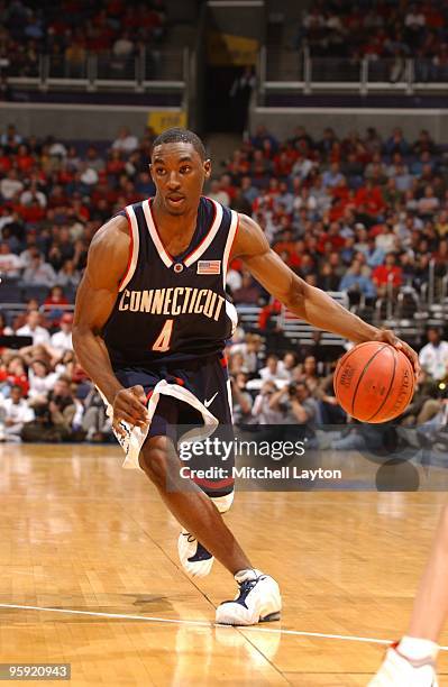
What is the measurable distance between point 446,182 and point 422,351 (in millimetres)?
6486

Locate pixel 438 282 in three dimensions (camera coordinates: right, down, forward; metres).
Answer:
(2.96, -0.84, 16.48)

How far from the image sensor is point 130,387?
4648 mm

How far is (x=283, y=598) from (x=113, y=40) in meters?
20.1

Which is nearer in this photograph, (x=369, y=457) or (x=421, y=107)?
(x=369, y=457)

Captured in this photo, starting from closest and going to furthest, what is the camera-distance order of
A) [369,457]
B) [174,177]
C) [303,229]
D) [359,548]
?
[174,177] < [359,548] < [369,457] < [303,229]

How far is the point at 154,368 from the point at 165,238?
0.56 meters

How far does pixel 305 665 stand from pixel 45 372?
35.0ft

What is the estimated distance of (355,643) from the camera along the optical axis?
436cm

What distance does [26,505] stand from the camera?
27.8ft

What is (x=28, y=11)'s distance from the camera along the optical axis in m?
23.9

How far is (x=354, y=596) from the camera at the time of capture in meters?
5.32

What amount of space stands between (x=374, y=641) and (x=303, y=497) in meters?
5.33

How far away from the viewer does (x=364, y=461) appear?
11539 mm

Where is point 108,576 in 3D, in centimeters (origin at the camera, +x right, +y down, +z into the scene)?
(-56, 113, 578)

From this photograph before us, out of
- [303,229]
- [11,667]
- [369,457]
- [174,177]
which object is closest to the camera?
[11,667]

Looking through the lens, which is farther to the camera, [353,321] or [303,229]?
[303,229]

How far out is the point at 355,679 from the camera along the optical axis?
3801 millimetres

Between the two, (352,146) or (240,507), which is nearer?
(240,507)

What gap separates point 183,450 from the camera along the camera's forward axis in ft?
17.3

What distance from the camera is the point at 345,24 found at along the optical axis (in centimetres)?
2362

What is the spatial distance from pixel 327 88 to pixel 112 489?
1447 centimetres

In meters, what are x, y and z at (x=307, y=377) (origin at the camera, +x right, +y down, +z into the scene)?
(0.92, 0.38, 13.29)
